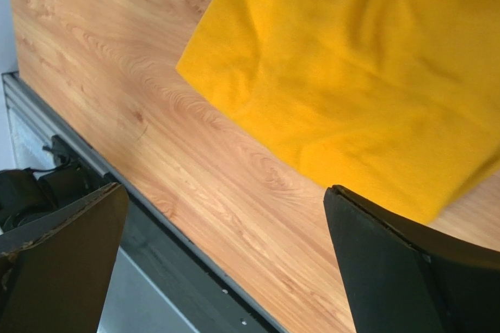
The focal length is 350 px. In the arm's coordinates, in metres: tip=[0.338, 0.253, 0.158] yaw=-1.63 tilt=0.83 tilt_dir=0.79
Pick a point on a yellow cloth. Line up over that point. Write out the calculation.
Yellow cloth: pixel (388, 62)
Where the gripper would land: (330, 130)
Offset right in the image ≈ 0.027 m
Offset up in the image ≈ 0.044 m
Image right, in the arm's axes = (cos(yaw), sin(yaw)) = (cos(-1.63), sin(-1.63)) = (-0.059, -0.998)
Image up, in the arm's axes = (-sin(yaw), cos(yaw)) = (0.998, -0.059)
Move = offset right * image right + offset up * image up = 0.027 * (-0.059, -0.998) + 0.044 * (0.998, -0.059) = (0.042, -0.030) m
New position = tip + move = (0.338, 0.253) + (0.042, -0.030) = (0.380, 0.223) m
Distance to move = sqrt(0.042^2 + (-0.030)^2) = 0.052 m
Already lined up (within 0.02 m)? 0.052 >= 0.02, so no
